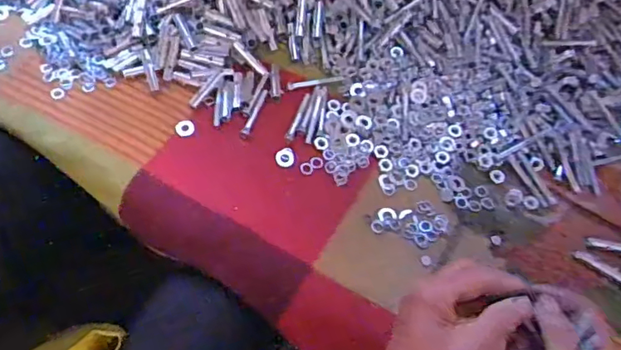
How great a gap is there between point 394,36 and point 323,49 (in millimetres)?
75

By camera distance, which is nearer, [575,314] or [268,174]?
[575,314]

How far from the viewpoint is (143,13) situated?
50.7 centimetres

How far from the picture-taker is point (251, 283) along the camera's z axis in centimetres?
45.8

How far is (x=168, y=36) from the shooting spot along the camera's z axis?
51.2cm

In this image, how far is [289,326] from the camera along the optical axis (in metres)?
0.45

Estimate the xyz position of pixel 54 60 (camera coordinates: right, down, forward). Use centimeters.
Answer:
(-25.4, -11.4, 50.6)

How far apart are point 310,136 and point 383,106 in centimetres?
7.9

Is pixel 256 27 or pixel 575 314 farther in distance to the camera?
pixel 256 27

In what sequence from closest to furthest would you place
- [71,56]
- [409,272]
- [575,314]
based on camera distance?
[575,314]
[409,272]
[71,56]

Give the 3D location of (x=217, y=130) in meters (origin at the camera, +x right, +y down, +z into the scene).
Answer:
(-0.088, -0.042, 0.495)

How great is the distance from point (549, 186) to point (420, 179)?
4.69 inches

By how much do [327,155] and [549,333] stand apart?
0.23m

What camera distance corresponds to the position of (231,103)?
50.6 centimetres

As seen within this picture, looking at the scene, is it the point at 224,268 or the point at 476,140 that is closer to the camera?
the point at 224,268

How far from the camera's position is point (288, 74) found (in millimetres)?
525

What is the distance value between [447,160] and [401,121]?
2.22 inches

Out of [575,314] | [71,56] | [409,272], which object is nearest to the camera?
[575,314]

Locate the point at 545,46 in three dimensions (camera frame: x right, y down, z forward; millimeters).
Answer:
(246, -135, 561)

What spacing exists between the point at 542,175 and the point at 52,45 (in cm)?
49.5

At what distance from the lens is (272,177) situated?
1.570 ft

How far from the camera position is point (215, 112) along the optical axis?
0.50 metres

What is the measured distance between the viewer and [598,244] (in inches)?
19.27
